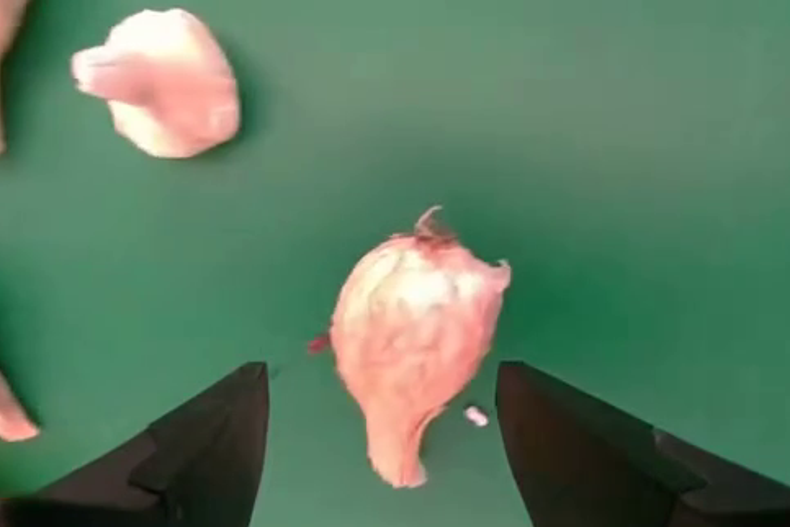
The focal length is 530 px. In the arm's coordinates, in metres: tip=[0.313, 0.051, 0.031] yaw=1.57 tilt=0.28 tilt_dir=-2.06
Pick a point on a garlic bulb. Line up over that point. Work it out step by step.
Garlic bulb: pixel (422, 293)
Going straight down, the gripper lands at: (392, 373)
Error right in the picture ~ 0.006 m
Error up in the picture ~ 0.018 m
Picture right, in the arm's axes = (cos(yaw), sin(yaw)) = (cos(1.57), sin(1.57)) = (0.001, 1.000)
Picture up, in the arm's axes = (-sin(yaw), cos(yaw)) = (-1.000, 0.001)
Move = error right * picture right + error up * picture up = 0.006 * (0.001, 1.000) + 0.018 * (-1.000, 0.001) = (-0.018, 0.006) m
New position = tip + move = (0.313, 0.051) + (-0.018, 0.006) = (0.295, 0.057) m
Distance to move = sqrt((-0.018)**2 + 0.006**2) = 0.019 m
Already lined up (within 0.02 m)? 0.019 < 0.02, so yes
